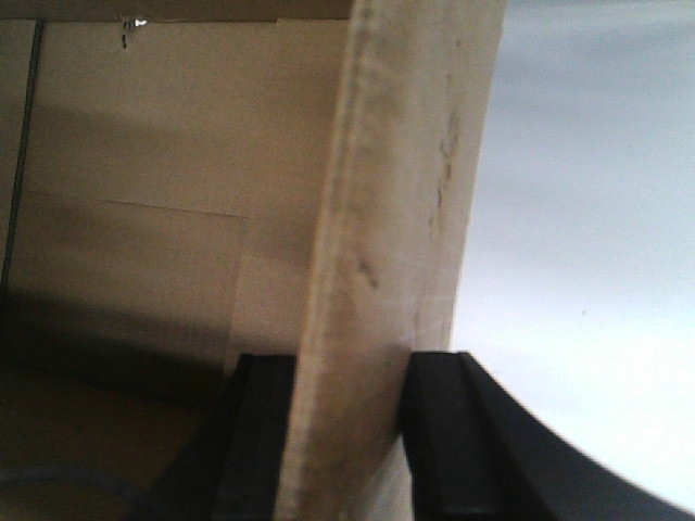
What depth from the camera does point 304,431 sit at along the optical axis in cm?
6.9

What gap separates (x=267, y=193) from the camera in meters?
0.346

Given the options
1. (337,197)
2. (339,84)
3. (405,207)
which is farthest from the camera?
(339,84)

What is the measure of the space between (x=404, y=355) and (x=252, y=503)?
41mm

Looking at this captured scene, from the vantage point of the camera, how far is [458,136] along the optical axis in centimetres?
15.7

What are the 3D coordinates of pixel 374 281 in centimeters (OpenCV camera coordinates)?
(0.4, 0.6, 8.0)

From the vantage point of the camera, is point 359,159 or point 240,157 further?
point 240,157

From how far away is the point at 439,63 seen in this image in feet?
0.346

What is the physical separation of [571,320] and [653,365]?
0.056 metres

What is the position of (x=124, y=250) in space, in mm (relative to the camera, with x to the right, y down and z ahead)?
(-151, 5, 369)

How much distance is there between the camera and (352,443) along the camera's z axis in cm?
7.9

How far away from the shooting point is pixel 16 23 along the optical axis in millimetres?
414

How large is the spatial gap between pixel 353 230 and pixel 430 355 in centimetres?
4.1

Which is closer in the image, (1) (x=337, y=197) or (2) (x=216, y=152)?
(1) (x=337, y=197)

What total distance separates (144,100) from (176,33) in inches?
2.00

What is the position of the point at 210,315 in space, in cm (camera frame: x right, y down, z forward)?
(-8.9, 4.8, 35.3)

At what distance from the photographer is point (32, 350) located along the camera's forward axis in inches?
15.59

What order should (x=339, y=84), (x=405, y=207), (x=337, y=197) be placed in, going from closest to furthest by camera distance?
1. (x=337, y=197)
2. (x=405, y=207)
3. (x=339, y=84)

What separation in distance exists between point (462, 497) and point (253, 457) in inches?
1.16

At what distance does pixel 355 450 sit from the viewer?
0.267 ft

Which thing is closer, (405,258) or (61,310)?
(405,258)

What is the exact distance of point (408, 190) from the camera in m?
0.094

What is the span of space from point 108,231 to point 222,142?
0.106m
